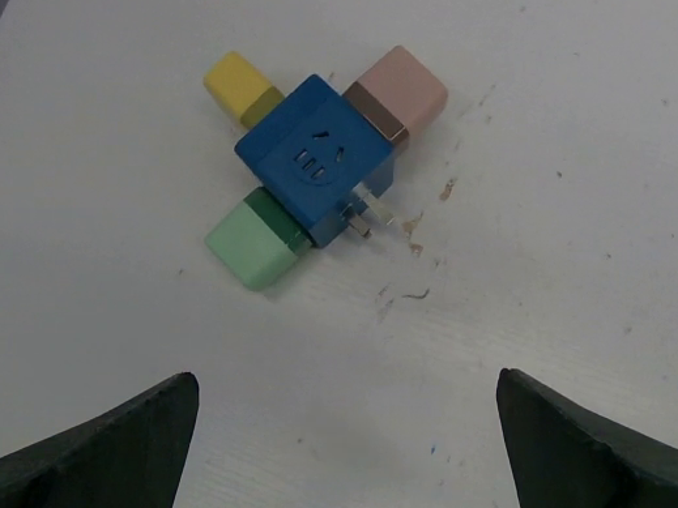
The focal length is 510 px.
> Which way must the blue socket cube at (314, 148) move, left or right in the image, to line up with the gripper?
right
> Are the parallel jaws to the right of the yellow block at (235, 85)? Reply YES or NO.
YES
